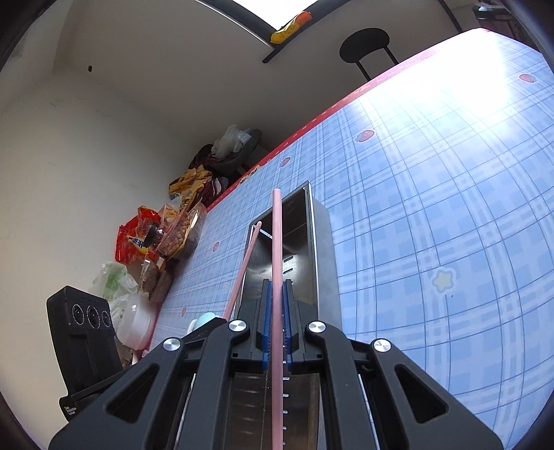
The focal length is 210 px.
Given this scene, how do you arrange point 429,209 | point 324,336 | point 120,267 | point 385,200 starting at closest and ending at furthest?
point 324,336, point 429,209, point 385,200, point 120,267

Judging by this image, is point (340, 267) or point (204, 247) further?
point (204, 247)

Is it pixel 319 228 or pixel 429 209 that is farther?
pixel 319 228

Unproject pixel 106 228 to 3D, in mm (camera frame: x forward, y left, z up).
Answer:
(777, 801, 11)

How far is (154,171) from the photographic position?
1062 millimetres

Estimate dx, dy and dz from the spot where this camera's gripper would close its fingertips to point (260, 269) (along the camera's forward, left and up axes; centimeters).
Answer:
(10.1, 1.8, -0.6)

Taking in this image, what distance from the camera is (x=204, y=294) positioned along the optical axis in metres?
0.36

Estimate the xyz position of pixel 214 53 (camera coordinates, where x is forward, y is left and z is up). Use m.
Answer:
(0.804, 0.324, 0.945)

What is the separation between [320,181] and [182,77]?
1.21 m

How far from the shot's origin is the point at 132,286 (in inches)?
26.82

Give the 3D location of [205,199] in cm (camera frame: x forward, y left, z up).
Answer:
(89.3, 30.8, 13.8)

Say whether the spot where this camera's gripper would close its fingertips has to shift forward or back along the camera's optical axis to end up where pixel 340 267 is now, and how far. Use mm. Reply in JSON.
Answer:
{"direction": "forward", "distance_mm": 48}

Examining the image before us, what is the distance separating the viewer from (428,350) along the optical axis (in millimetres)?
86

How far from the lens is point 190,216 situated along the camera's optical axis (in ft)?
1.92

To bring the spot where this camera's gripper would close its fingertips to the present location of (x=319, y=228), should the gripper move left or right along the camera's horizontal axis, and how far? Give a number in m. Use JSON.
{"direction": "right", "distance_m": 0.037}

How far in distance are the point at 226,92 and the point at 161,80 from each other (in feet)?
1.50

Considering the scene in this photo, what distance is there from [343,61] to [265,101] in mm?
477

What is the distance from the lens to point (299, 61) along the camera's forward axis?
2.634ft

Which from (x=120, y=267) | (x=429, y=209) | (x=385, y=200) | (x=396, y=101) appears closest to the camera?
(x=429, y=209)

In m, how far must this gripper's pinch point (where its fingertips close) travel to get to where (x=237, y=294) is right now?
0.09

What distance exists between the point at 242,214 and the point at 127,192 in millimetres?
876

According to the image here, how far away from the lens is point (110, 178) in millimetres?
849

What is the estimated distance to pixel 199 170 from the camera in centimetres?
105.8

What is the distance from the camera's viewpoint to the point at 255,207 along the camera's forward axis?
1.266 ft

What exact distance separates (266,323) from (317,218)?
118 mm

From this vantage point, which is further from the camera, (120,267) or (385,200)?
(120,267)

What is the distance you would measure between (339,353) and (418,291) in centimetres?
8.7
